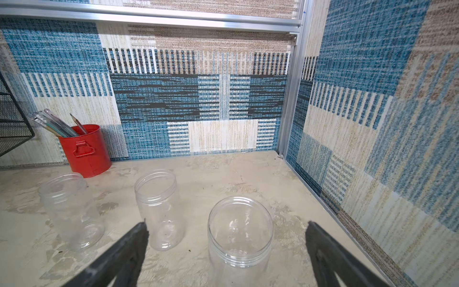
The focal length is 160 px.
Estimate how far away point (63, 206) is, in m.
0.246
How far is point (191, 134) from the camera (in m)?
0.580
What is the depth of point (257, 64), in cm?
52.6
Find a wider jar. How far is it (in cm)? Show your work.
Pixel: (155, 187)
Endpoints: (151, 172), (170, 248)
Size in pixels = √((170 − 151)² + (248 − 172)²) = 78 px
Real size ≈ 13.1 cm
Depth = focal length × real size / size in pixels = 160 × 13.1 / 78 = 26.9 cm
